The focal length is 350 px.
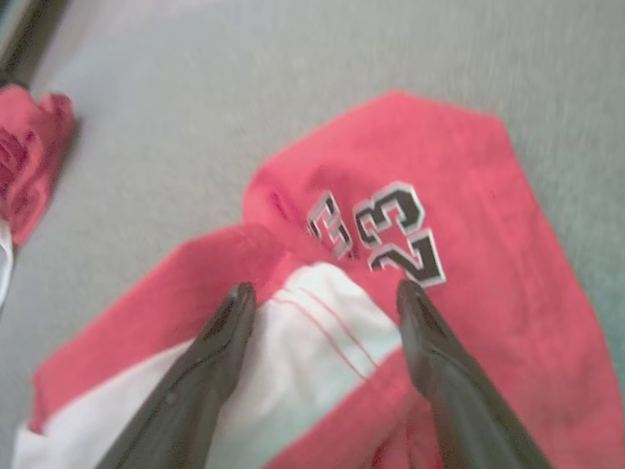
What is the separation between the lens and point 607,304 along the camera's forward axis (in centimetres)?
10.0

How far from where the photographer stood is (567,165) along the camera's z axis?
120 mm

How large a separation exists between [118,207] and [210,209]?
9.3 cm

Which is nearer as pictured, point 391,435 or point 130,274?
point 391,435

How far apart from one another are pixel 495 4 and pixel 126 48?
338 millimetres

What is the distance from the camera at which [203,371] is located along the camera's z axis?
7.6 cm

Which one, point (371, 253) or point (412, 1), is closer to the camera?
point (371, 253)

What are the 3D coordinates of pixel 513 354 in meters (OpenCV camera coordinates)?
(0.056, 0.033, 0.093)

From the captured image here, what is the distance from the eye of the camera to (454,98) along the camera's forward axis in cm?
15.1

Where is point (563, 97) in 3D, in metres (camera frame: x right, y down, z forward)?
(0.093, -0.051, 0.130)

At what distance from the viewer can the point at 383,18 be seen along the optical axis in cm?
19.2

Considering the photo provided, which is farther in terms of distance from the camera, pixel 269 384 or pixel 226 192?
pixel 226 192

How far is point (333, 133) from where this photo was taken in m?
0.14

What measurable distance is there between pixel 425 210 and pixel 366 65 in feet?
0.34

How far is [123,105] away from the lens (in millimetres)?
302

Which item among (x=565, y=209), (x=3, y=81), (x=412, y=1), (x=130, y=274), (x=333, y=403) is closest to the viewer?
(x=333, y=403)

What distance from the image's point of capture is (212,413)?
74mm

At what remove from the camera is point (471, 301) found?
10.4cm

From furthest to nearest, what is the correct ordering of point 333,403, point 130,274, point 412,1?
point 130,274, point 412,1, point 333,403

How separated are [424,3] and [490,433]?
19.7cm

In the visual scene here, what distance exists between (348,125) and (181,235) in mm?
120

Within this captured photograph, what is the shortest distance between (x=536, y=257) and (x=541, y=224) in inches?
0.48

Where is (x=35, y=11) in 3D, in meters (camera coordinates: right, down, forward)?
(-1.408, -1.135, 1.835)
